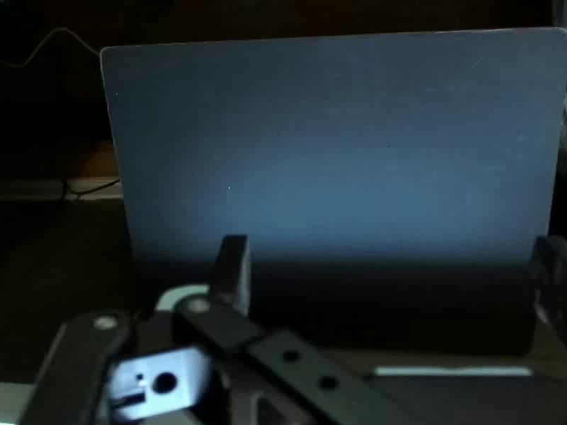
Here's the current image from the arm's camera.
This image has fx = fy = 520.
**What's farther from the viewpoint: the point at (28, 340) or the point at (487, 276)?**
the point at (28, 340)

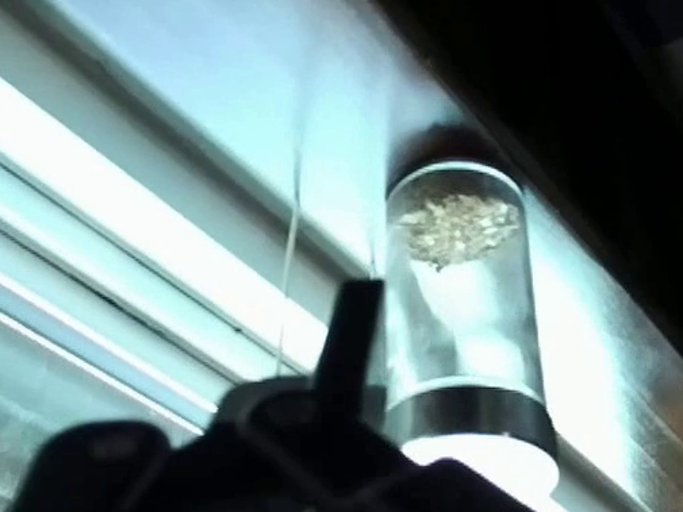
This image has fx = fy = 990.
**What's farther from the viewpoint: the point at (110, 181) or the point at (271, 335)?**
the point at (271, 335)

